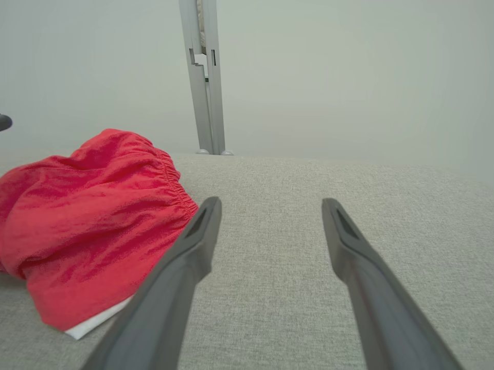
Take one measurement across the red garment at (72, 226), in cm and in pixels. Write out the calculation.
Actual size ≈ 15.1 cm
Opposite edges: (28, 289), (139, 135)
Apparent size = √((139 − 28)² + (289 − 135)²) = 190 px
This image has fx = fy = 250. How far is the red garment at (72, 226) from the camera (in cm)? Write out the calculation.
Depth = focal length × actual size / apparent size = 250 × 15.1 / 190 = 19.9 cm
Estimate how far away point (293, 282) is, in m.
0.212
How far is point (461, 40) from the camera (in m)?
0.557
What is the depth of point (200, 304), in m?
0.194
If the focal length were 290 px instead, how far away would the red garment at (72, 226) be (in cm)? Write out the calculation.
Depth = focal length × actual size / apparent size = 290 × 15.1 / 190 = 23.0 cm
